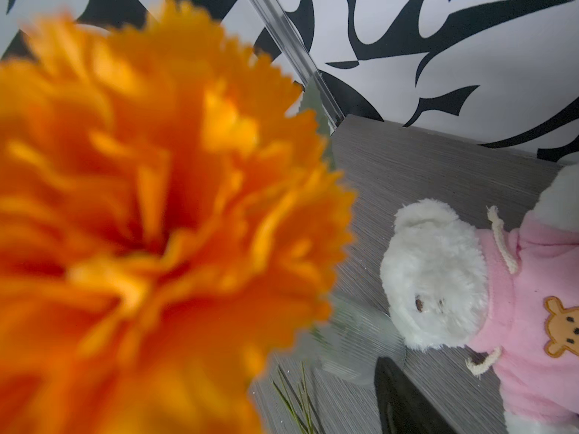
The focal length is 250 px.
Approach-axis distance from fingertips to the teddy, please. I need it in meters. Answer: 0.075 meters
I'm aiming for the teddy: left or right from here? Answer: Right
